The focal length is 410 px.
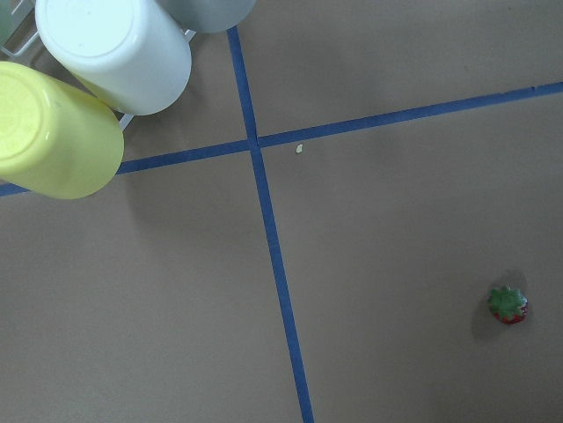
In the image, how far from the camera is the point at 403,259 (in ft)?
1.214

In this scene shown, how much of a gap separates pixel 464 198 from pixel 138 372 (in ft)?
1.079

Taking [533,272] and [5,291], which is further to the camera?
[533,272]

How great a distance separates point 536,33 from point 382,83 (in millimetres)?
155

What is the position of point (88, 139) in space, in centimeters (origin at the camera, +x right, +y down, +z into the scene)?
(-11.1, -4.3, 23.6)

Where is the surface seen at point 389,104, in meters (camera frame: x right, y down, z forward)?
(0.097, -0.099, 0.371)

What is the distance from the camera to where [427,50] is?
37.3cm

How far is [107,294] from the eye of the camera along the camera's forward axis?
1.166 ft

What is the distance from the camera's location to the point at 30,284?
352 mm

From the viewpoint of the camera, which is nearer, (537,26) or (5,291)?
(5,291)

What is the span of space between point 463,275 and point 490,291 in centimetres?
2.9

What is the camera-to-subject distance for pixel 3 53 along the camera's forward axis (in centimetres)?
34.7

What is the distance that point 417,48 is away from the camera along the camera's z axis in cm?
37.3

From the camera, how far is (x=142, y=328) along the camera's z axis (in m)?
0.357

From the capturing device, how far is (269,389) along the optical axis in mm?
362

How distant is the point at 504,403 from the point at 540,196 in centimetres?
19.2

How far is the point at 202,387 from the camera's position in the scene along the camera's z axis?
359 mm

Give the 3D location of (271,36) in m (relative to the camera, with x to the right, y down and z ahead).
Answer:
(-0.009, -0.158, 0.366)

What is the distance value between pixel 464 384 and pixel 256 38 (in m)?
0.364

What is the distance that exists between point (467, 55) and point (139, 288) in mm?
362
